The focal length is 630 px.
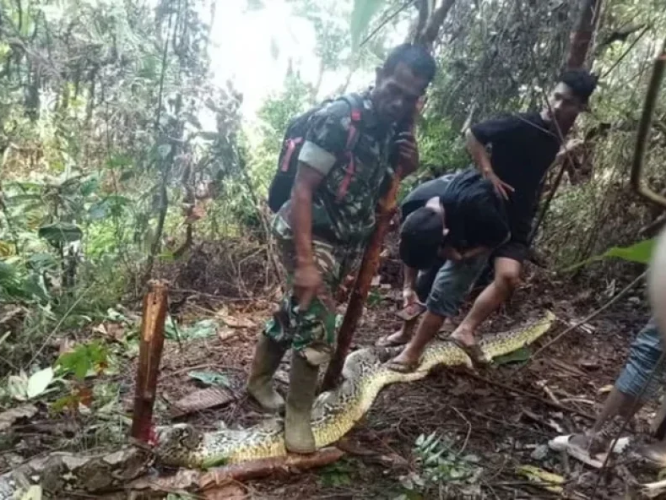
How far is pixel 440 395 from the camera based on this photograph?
3570 mm

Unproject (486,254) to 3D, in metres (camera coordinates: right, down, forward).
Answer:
(0.86, 0.03, 3.58)

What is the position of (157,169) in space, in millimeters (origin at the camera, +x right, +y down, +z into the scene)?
(-1169, -537, 4201)

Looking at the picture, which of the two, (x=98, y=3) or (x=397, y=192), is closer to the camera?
(x=397, y=192)

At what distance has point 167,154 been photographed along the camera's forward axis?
4.14m

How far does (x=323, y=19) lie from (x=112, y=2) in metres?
2.06

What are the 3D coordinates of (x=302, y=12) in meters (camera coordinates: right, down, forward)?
(-0.21, -1.62, 4.32)

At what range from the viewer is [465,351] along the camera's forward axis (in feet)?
12.8

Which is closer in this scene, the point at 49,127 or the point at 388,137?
the point at 388,137

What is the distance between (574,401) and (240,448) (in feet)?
6.62

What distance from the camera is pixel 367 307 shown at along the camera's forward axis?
4872 mm

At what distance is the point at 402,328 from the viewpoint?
13.7 feet

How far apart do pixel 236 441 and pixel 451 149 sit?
3.30 meters

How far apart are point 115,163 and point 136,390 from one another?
208 cm

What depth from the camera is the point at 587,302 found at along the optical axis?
5200 mm

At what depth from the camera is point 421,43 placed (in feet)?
9.14

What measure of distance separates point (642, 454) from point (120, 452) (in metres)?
2.32

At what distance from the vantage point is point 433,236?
348 cm

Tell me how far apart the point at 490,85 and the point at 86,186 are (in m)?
2.93

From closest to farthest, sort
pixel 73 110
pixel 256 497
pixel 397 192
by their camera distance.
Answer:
1. pixel 256 497
2. pixel 397 192
3. pixel 73 110

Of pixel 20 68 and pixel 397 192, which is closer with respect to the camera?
pixel 397 192

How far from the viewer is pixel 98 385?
3.15m

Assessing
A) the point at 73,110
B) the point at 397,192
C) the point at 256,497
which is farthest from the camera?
the point at 73,110
